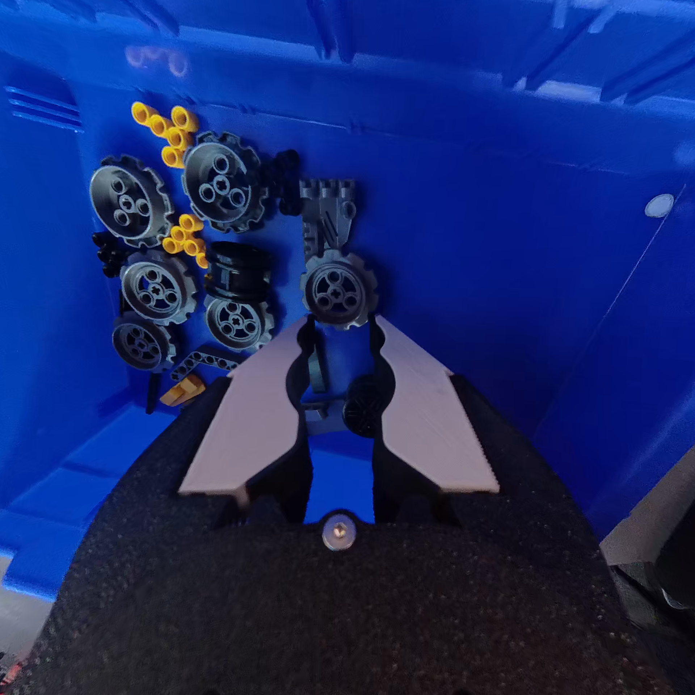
Please compute the straight-line distance between the blue bin located at x=526, y=263 and the grey toothed wheel located at x=338, y=294. No need to be exact. Answer: 9 centimeters.
Please tell me the depth of the black wheel hub located at x=239, y=272 as seen from the camera. No need to be exact. Answer: 13 centimeters.
Which is nearest the camera out of point x=84, y=393 and the grey toothed wheel located at x=338, y=294? Answer: The grey toothed wheel located at x=338, y=294.
is the blue bin located at x=526, y=263 further away than 6 centimeters from cam
True or false? Answer: True.
How far into the scene is point x=67, y=31, counting from the camera? No need to be exact. Answer: 9 centimeters.
What is the depth value of point x=67, y=299? No need to be exact. Answer: 15 centimeters.
how far away is point x=87, y=253 from the camera in this shot
No need to be exact. Answer: 15 centimeters.
How far away from the viewer does point x=298, y=51 sit? No need to be exact. Answer: 8 centimeters.
